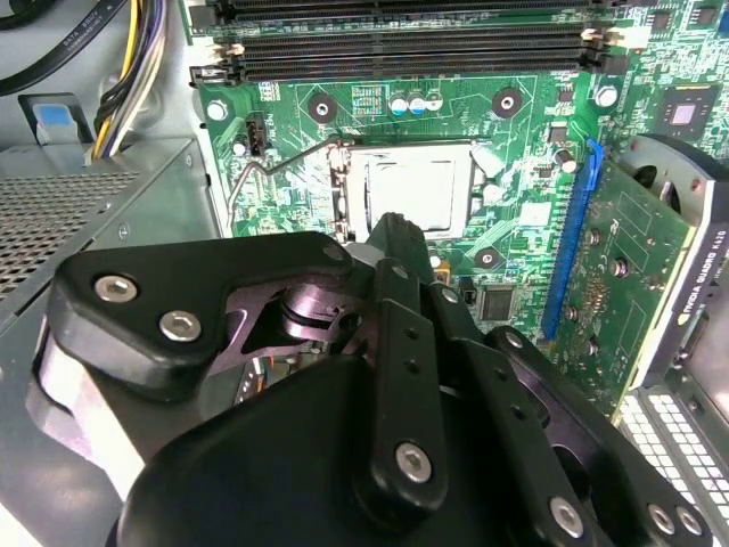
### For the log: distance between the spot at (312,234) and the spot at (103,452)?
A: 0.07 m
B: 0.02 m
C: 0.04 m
A

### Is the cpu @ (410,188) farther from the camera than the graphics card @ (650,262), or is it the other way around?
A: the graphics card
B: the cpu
B

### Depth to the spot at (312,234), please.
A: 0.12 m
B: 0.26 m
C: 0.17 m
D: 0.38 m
A

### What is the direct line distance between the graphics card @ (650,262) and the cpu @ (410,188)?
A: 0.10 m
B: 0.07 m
A

